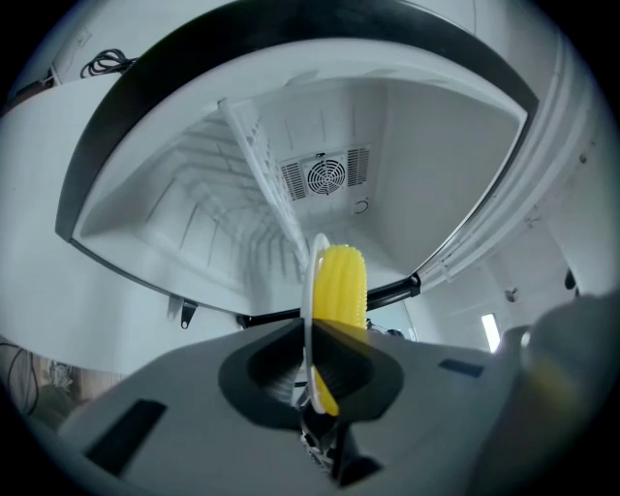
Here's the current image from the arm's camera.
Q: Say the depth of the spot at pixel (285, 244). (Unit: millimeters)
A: about 427 mm
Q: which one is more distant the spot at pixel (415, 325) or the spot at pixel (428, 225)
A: the spot at pixel (415, 325)
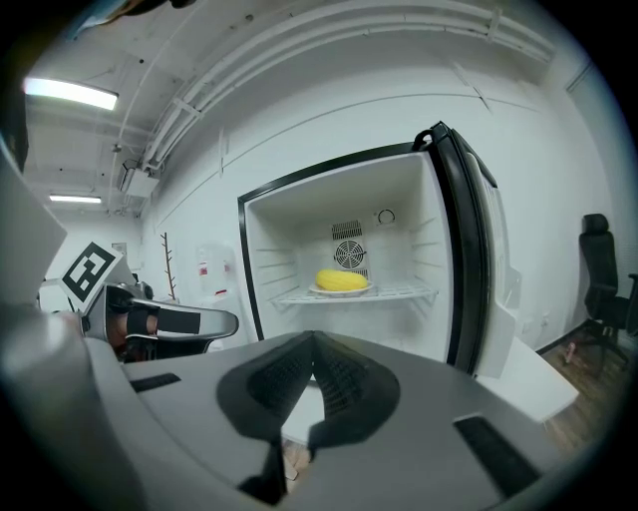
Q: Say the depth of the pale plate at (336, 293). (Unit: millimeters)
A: about 291 mm
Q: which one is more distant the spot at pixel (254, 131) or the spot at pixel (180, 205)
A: the spot at pixel (180, 205)
